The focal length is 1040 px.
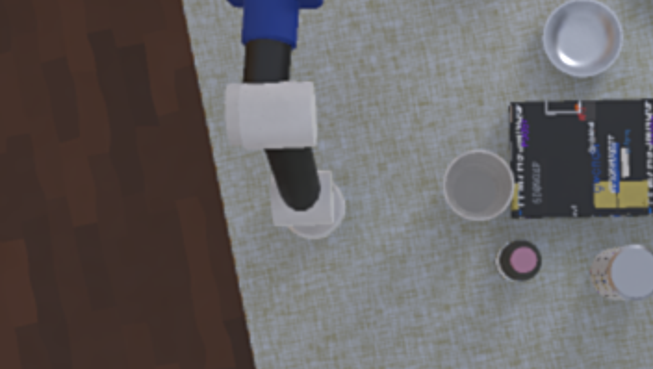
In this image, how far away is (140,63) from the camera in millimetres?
2140

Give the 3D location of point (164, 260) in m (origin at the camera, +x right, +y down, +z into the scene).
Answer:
(-0.326, 0.153, 2.097)

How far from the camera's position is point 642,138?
4.318 ft

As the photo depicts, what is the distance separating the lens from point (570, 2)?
134.2 centimetres

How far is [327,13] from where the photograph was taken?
4.560 ft

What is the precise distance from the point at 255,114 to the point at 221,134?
1.359 feet

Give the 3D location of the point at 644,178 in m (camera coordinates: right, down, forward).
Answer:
(0.405, -0.007, 1.311)

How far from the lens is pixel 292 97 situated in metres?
0.978

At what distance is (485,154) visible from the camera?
1.281 m

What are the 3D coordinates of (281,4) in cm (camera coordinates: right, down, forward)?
(-4.5, -18.0, 105.1)

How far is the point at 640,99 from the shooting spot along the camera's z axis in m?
1.321

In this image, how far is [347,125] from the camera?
1.373 metres

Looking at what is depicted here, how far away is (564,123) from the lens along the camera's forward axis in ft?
4.348
